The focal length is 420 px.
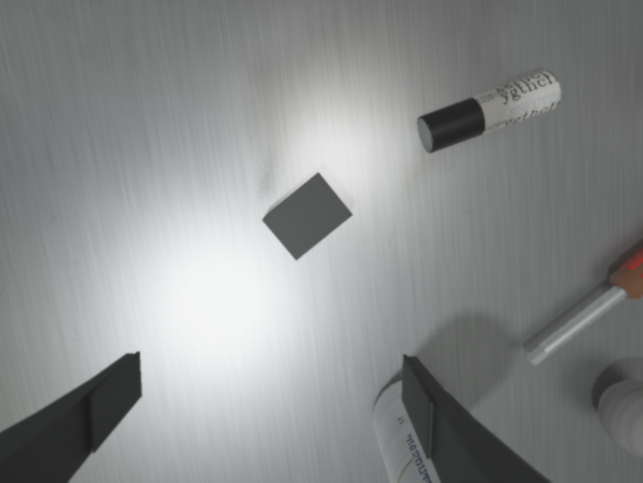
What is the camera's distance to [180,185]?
0.238 m

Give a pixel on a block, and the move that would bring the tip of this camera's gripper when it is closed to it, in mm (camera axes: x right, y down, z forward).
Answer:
[306, 216], offset (6, -51, 111)

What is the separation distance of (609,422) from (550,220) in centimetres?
12.2

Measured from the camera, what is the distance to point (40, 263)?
0.240 m

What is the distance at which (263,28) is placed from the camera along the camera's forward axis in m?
0.227

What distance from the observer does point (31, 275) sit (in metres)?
0.241

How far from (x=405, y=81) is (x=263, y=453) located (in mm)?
244

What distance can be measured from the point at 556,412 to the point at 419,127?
0.203m

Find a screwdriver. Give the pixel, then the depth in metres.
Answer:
(635,280), 0.246 metres

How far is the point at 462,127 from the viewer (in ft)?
0.729

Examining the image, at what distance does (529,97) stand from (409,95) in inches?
2.40

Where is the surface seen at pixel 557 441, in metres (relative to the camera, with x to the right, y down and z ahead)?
(0.153, 0.130, 0.281)

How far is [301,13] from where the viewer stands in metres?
0.227

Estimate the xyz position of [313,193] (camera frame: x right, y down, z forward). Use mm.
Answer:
(-4, -26, 227)

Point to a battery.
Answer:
(488, 111)

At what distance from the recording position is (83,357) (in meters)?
0.252

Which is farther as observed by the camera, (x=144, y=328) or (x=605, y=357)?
(x=605, y=357)

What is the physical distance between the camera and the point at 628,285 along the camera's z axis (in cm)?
24.7

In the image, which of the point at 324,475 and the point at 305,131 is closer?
the point at 305,131

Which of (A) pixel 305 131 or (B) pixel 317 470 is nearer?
(A) pixel 305 131
